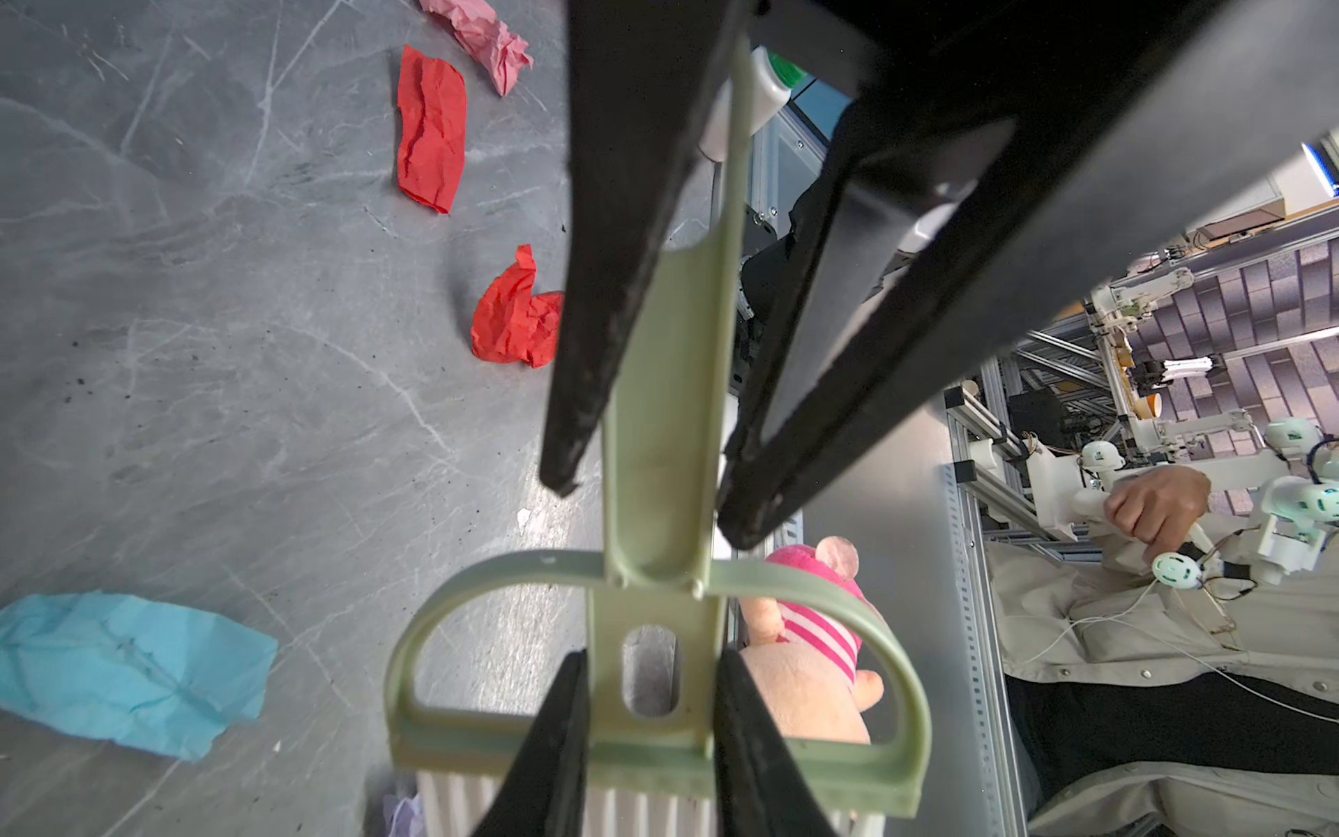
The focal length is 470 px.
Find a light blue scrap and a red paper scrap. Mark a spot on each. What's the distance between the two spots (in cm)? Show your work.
Light blue scrap: pixel (137, 672), depth ≈ 15.5 cm
Red paper scrap: pixel (429, 161), depth ≈ 27.3 cm
Gap in the image plane ≈ 22.0 cm
Depth gap = 27.3 - 15.5 = 11.8 cm
Straight-line distance = √(gap in the image plane² + depth gap²) = √(22.0² + 11.8²) = 25.0 cm
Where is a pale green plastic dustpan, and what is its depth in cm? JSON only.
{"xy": [657, 579], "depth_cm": 8.0}
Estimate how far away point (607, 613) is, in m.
0.085
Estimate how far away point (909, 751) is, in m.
0.090
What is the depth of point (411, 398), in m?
0.242
